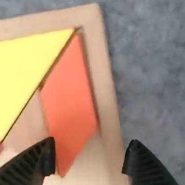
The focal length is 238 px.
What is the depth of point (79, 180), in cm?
13.8
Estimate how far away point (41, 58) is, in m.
0.120
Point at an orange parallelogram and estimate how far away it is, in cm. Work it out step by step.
Position in the image: (69, 112)
Edge pixels: (43, 110), (94, 100)
Apparent size = sqrt((94 - 43)^2 + (110 - 100)^2) = 52 px
Actual size: about 2.7 cm
Distance from the camera = focal length * actual size / apparent size = 238 * 2.7 / 52 = 12.4 cm
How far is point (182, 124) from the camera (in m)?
0.138
